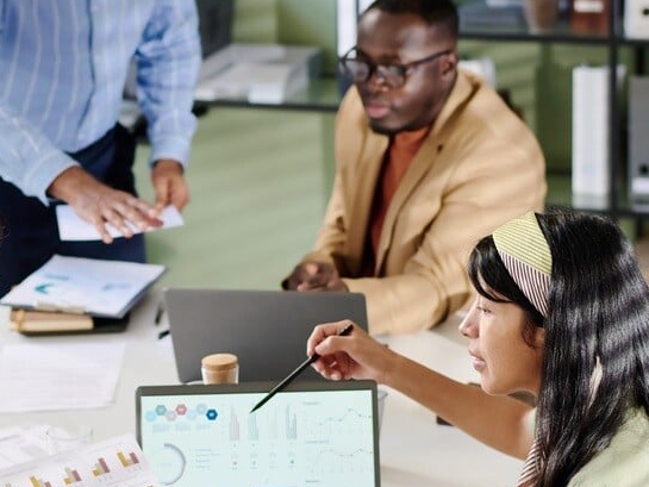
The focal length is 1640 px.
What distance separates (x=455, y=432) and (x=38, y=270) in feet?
3.06

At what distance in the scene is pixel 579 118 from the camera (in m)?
4.05

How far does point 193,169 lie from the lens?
15.2 feet

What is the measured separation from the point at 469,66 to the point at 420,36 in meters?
1.15

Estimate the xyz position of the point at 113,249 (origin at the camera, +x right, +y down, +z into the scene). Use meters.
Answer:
(-0.42, 0.01, 3.30)

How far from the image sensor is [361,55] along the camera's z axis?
3022 millimetres

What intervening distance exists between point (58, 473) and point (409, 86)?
49.4 inches

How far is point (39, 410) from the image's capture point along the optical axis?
2.56m

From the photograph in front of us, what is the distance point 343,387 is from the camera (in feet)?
6.95

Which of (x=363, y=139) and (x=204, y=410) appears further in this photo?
(x=363, y=139)

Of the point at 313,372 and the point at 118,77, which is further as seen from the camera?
the point at 118,77

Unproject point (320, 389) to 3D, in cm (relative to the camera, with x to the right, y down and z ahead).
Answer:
(0, 19, 212)

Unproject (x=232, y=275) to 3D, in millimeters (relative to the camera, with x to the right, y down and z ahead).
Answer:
(-263, 92, 4715)

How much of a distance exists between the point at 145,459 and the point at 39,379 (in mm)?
664

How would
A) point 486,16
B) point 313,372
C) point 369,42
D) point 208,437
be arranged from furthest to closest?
1. point 486,16
2. point 369,42
3. point 313,372
4. point 208,437

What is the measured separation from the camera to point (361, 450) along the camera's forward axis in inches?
83.6

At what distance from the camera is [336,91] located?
14.2 feet

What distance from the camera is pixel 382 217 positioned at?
3.19m

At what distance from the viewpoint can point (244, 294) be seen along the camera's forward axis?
2444 millimetres

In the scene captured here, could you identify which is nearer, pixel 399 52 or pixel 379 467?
pixel 379 467

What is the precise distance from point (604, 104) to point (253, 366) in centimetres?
181

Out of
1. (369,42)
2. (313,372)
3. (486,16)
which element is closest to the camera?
(313,372)

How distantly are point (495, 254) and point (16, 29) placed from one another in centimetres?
164
